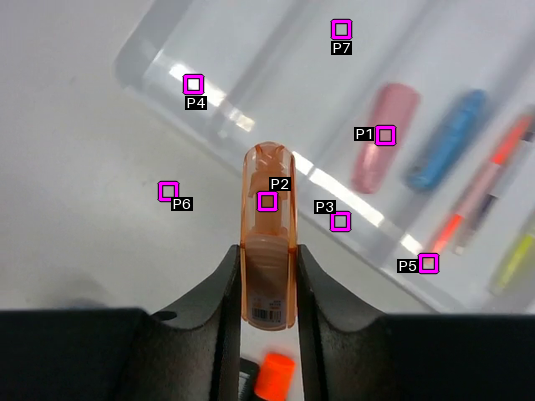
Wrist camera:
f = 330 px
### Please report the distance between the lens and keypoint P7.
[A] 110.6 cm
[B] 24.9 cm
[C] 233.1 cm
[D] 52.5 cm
[B] 24.9 cm

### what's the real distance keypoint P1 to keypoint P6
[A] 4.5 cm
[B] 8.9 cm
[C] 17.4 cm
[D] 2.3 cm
[C] 17.4 cm

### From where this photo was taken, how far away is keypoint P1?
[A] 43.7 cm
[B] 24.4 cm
[B] 24.4 cm

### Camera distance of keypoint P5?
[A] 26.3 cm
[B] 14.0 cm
[A] 26.3 cm

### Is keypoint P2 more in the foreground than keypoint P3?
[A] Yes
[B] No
[A] Yes

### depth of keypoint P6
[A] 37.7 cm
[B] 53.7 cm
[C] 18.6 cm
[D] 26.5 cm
[D] 26.5 cm

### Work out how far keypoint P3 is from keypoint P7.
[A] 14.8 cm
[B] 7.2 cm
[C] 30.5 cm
[A] 14.8 cm

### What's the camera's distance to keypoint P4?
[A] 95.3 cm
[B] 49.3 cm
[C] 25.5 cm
[C] 25.5 cm

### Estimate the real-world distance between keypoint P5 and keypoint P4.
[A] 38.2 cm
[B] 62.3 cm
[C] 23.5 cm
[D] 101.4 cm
[C] 23.5 cm

